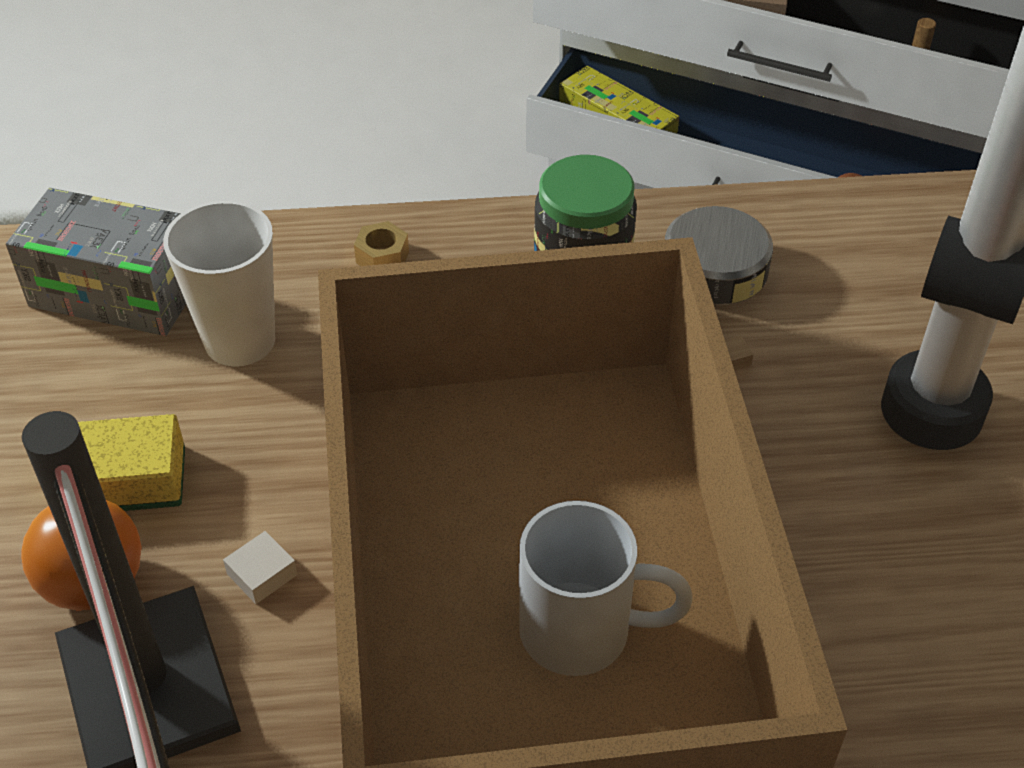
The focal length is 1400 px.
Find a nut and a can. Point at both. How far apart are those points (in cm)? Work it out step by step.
Nut: pixel (379, 240), depth ≈ 114.0 cm
Can: pixel (727, 250), depth ≈ 109.2 cm
Offset across the image ≈ 27.6 cm
Depth offset = 114.0 - 109.2 = 4.8 cm
Total distance = √(offset across the image² + depth offset²) = √(27.6² + 4.8²) = 28.0 cm
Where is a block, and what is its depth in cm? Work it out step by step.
Location: (260, 567)
Edges: (237, 583), (284, 550)
Span in the image = √((284 - 237)² + (583 - 550)²) = 57 px
Physical span ≈ 3.7 cm
Distance = focal length × physical span / span in the image = 1400 × 3.7 / 57 = 90.9 cm
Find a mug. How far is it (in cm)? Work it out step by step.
Location: (585, 564)
Edges: (539, 512), (624, 644)
Span in the image = √((624 - 539)² + (644 - 512)²) = 157 px
Physical span ≈ 10.2 cm
Distance = focal length × physical span / span in the image = 1400 × 10.2 / 157 = 91.0 cm
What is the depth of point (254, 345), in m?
1.046
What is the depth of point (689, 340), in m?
0.965
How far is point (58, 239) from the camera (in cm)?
105.2
